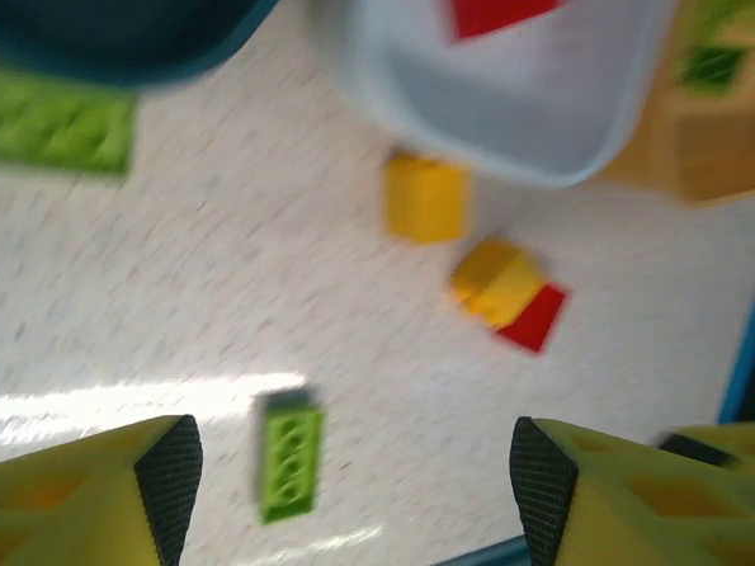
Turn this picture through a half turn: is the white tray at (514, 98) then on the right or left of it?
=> left
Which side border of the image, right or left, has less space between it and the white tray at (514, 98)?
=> right
